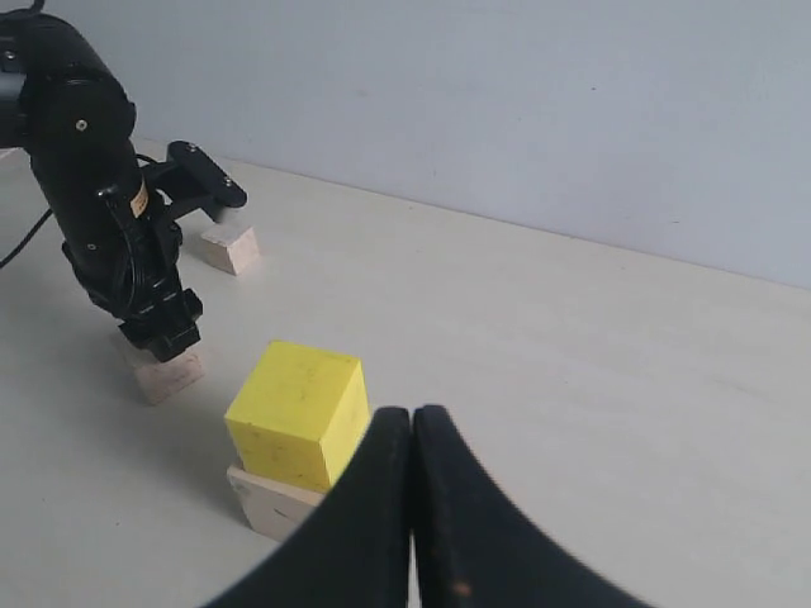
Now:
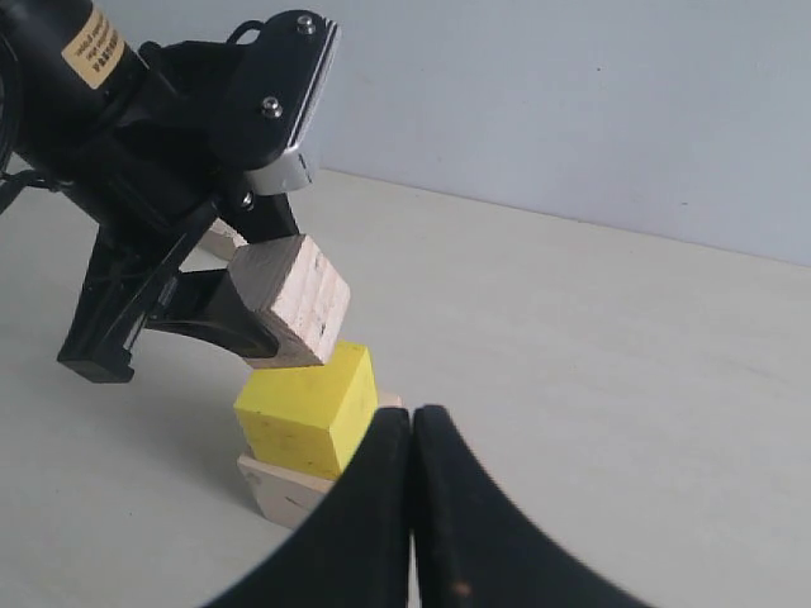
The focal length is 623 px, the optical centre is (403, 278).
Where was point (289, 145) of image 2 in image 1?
moved
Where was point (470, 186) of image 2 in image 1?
[465, 201]
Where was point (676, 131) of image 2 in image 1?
[669, 150]
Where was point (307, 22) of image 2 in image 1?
moved
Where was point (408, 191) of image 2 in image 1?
[404, 205]
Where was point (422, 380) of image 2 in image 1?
[415, 394]
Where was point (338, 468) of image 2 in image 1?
[329, 481]
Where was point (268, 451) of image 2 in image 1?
[258, 463]
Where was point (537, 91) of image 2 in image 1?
[533, 109]
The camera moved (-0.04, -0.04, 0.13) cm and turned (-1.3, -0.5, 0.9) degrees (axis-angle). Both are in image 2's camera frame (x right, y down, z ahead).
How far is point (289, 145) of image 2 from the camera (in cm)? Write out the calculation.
In image 1: it moved, so can't triangulate
Depth by eye: about 20.9 cm
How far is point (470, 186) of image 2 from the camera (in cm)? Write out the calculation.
In image 1: (465, 201)
Lens distortion: small
Corrected for the turn = (465, 201) rotated by (1.3, 0.5, -0.9) degrees = (469, 186)
Shift in x = 469 - 470 = -1 px, too small to triangulate
Depth by eye: about 69.6 cm
